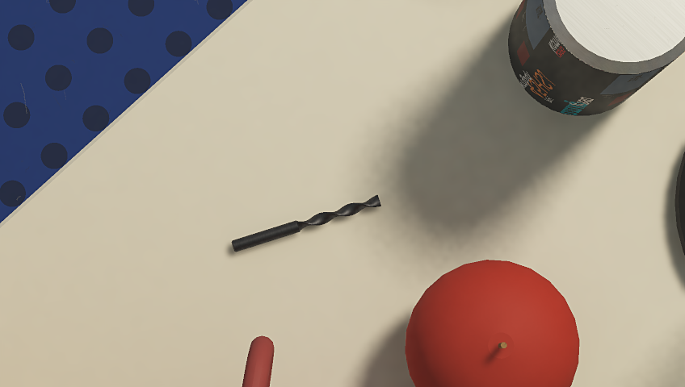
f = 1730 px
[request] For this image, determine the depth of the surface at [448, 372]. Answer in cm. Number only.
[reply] 71.8
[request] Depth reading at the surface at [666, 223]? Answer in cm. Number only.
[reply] 78.9
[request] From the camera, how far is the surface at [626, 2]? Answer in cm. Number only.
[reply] 67.5
